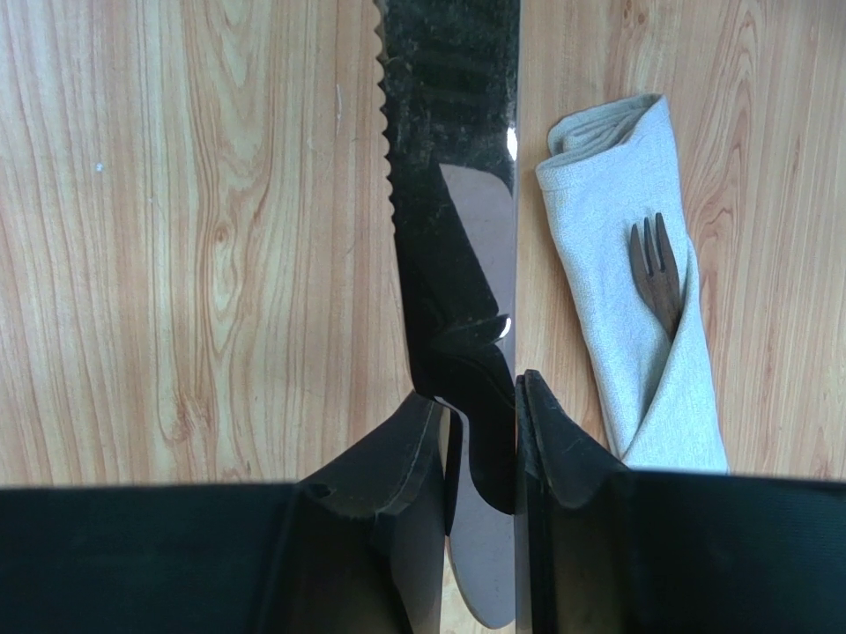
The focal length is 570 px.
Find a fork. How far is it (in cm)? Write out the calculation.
Location: (655, 261)
Edges: (635, 282), (678, 273)
Apparent span = sqrt((678 - 635)^2 + (282 - 273)^2) = 44 px
Actual span: about 2.5 cm
Depth = focal length * actual span / apparent span = 570 * 2.5 / 44 = 32.4 cm
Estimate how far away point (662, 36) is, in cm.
30.4
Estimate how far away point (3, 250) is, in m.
0.17
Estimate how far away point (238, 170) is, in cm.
20.4
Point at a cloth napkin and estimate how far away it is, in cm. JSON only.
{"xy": [608, 174], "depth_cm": 26.2}
